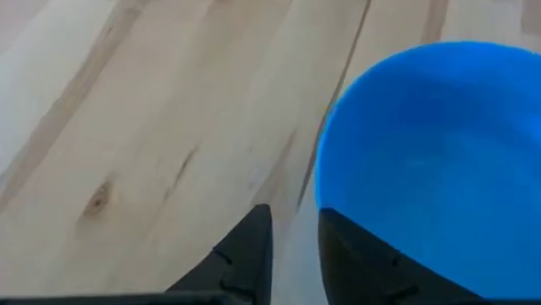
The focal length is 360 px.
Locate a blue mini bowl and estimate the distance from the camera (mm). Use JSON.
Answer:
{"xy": [465, 167], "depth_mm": 158}

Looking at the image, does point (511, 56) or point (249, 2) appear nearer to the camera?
point (511, 56)

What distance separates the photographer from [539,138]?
14.7 centimetres

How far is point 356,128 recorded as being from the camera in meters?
0.147

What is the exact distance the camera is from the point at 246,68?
0.193 metres

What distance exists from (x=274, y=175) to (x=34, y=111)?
4.82 inches

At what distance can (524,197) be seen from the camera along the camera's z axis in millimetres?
152

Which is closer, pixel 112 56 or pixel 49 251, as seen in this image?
pixel 49 251

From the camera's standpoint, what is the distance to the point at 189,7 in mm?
210

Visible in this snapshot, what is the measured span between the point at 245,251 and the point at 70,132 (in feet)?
0.446

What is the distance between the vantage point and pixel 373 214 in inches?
5.95

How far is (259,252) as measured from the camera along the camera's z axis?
75 millimetres

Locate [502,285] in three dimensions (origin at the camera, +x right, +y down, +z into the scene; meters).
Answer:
(0.091, 0.052, 0.141)

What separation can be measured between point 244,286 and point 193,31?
0.171m

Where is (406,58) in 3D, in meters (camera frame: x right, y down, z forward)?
(0.051, -0.035, 0.139)

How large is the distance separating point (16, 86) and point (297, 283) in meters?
0.168

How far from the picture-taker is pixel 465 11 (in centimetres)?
21.8

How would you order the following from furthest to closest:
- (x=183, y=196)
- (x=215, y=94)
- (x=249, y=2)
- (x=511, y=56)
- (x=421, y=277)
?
(x=249, y=2) > (x=215, y=94) > (x=183, y=196) > (x=511, y=56) > (x=421, y=277)
